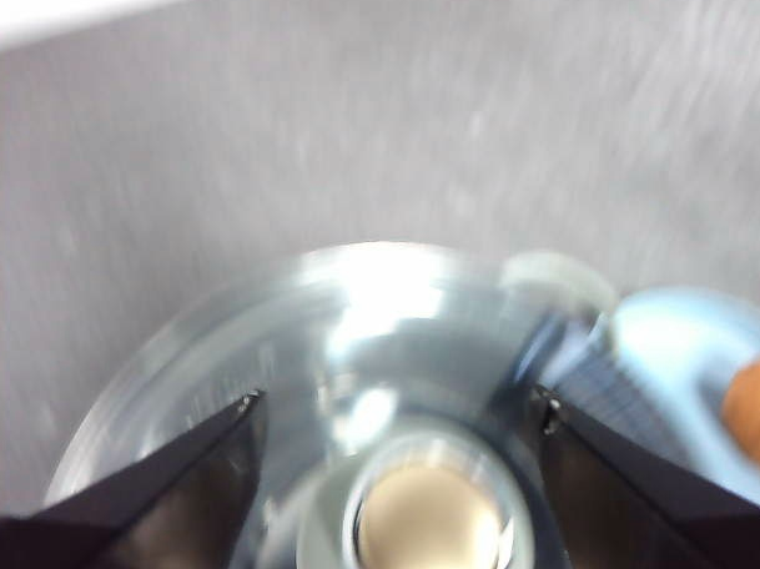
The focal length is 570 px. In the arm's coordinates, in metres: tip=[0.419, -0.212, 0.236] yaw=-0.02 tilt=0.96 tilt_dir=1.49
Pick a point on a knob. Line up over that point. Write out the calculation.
Knob: pixel (431, 523)
Going straight down, the gripper lands at: (387, 459)
Error right in the image ≈ 0.012 m
Error up in the image ≈ -0.017 m
Image right, in the arm's axes = (cos(yaw), sin(yaw)) = (cos(-0.02), sin(-0.02)) = (1.000, -0.020)
Image up, in the arm's axes = (-sin(yaw), cos(yaw)) = (0.020, 1.000)
Move = error right · image right + error up · image up = 0.012 · (1.000, -0.020) + (-0.017) · (0.020, 1.000) = (0.012, -0.017) m
New position = tip + move = (0.419, -0.212) + (0.012, -0.017) = (0.431, -0.229) m
Length of the move = √(0.012² + (-0.017)²) = 0.021 m
Lined up already (within 0.02 m)? 0.021 ≥ 0.02, so no
